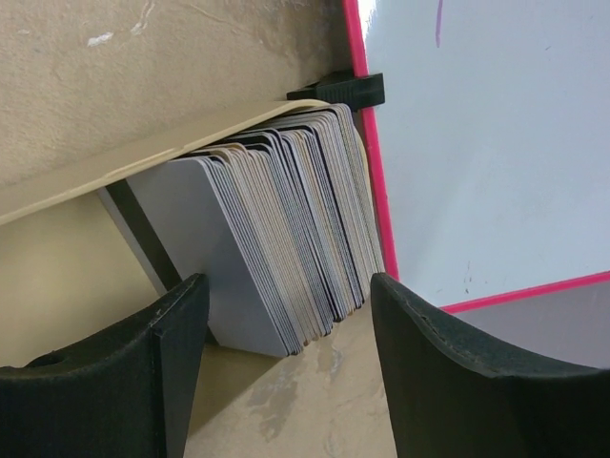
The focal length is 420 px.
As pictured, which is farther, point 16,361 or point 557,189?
point 557,189

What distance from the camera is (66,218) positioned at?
14.2 cm

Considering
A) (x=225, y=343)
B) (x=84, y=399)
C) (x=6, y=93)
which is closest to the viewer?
(x=84, y=399)

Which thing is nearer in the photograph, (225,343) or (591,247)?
(225,343)

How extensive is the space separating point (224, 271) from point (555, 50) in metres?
0.174

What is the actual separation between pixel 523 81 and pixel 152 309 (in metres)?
0.186

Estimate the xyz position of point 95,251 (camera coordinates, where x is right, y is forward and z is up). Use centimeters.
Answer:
(-7.8, 15.1, -0.8)

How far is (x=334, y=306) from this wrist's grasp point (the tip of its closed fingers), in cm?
3.1

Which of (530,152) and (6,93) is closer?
(6,93)

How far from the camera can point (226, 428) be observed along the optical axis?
0.726 ft

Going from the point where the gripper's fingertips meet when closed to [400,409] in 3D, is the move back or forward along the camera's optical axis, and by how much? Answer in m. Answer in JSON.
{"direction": "back", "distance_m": 0.041}

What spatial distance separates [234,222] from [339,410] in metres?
0.214

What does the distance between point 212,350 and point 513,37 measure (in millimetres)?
189

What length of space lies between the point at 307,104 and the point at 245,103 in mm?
43

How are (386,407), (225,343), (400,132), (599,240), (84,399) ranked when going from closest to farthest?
(84,399) < (225,343) < (400,132) < (599,240) < (386,407)

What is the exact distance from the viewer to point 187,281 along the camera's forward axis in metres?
0.129

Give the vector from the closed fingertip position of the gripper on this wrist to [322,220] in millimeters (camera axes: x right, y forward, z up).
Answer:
(13, 5, 21)

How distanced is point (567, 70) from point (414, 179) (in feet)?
0.271

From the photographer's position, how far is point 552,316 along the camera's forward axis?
342 millimetres

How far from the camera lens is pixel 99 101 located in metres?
0.145

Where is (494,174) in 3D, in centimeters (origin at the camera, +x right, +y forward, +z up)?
(9.3, 20.6, 2.7)

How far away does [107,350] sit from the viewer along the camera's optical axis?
77mm

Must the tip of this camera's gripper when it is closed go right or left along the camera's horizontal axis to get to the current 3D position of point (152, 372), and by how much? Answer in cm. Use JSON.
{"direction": "left", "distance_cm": 2.7}

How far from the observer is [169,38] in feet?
0.516

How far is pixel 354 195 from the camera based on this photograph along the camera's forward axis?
0.541 feet

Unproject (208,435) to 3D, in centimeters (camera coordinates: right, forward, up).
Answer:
(-5.1, 21.3, -10.8)

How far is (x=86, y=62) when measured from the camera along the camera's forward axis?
0.140 meters
